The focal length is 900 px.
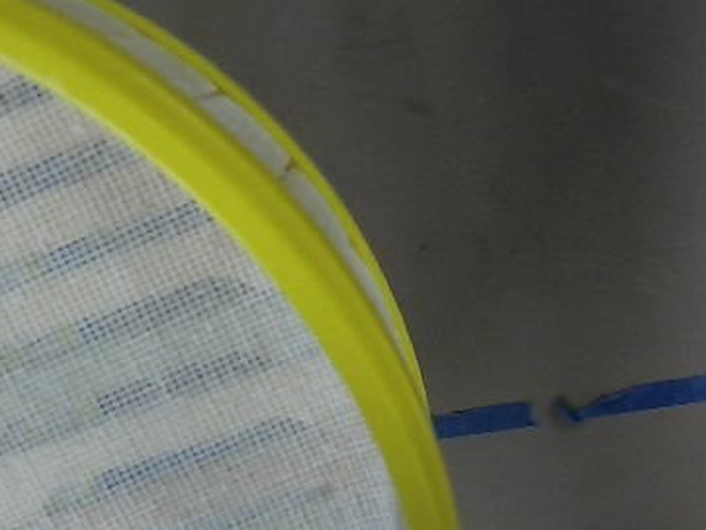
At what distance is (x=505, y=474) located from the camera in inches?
13.05

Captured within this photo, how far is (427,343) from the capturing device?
324 mm

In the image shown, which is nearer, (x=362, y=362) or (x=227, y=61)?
(x=362, y=362)

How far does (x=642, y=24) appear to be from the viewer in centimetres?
30.4

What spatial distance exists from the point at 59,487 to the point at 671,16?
24.3cm

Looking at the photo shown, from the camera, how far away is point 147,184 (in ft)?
0.605

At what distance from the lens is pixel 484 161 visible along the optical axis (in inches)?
12.33

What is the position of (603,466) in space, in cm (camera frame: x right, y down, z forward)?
(9.2, 7.4, 33.1)

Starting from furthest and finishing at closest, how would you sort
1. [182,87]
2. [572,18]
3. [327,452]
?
[572,18] > [327,452] > [182,87]

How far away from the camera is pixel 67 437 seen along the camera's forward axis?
18.4 cm

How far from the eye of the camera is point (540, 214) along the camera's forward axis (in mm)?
316

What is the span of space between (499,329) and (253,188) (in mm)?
201

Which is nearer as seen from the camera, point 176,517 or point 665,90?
point 176,517

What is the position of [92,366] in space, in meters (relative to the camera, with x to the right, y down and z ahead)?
(-0.053, 0.021, 0.187)

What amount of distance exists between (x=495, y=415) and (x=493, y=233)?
0.067 metres

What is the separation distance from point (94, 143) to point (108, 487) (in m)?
0.070

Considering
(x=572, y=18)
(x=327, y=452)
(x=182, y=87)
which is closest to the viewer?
(x=182, y=87)

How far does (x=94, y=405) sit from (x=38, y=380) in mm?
12

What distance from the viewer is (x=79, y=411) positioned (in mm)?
185

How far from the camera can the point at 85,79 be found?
0.134 meters

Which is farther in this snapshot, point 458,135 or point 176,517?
point 458,135

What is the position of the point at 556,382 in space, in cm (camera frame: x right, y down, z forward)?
(7.4, 4.2, 32.6)
